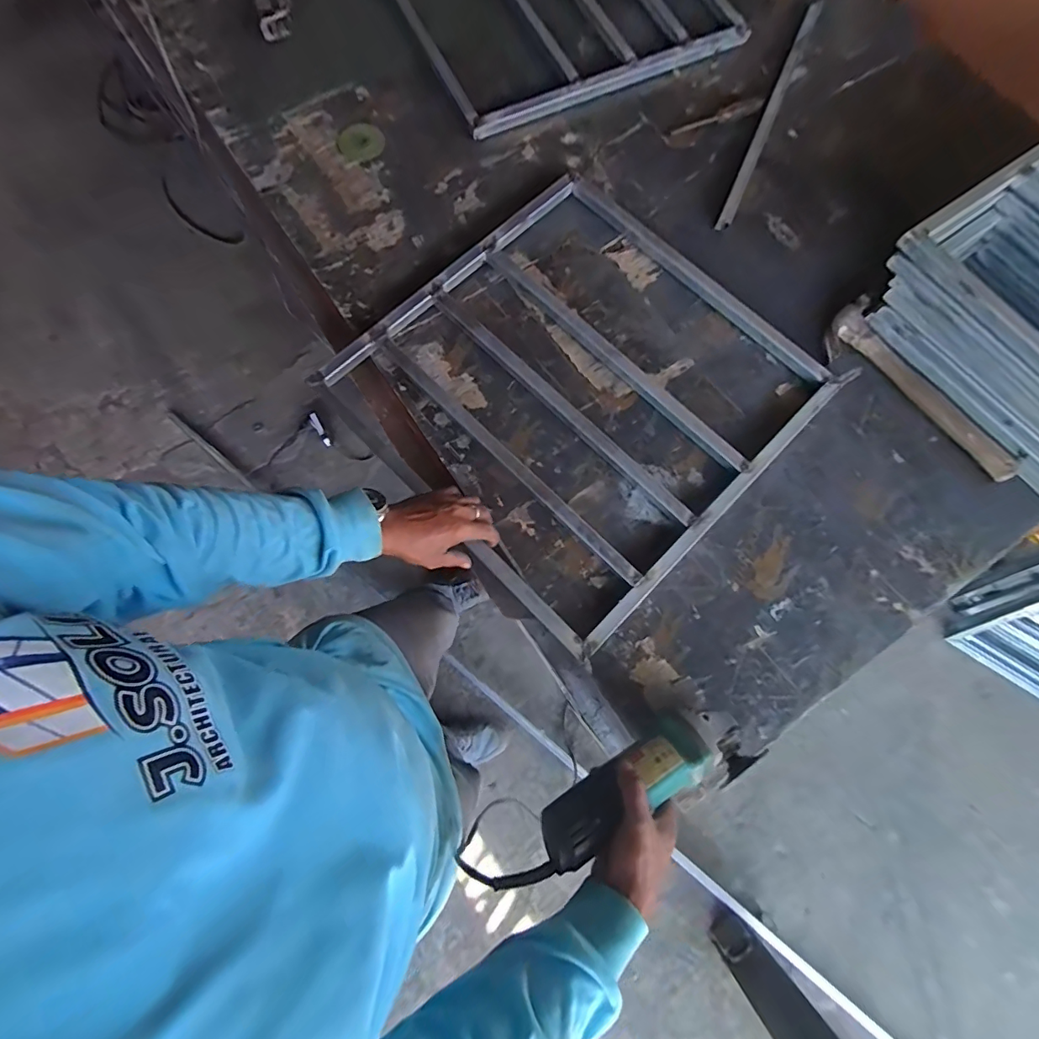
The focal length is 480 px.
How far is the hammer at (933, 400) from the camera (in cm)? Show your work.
Edge pixels: (842, 309), (1001, 482)
Actual span across the view ≈ 34.4 cm
Apparent span = √((1001 − 842)² + (482 − 309)²) = 235 px
Depth = focal length × actual span / apparent span = 480 × 34.4 / 235 = 70.3 cm
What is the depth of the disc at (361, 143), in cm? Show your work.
Edge pixels: (336, 143), (385, 143)
Actual span across the view ≈ 8.4 cm
Apparent span = 385 − 336 = 49 px
Depth = focal length × actual span / apparent span = 480 × 8.4 / 49 = 82.3 cm
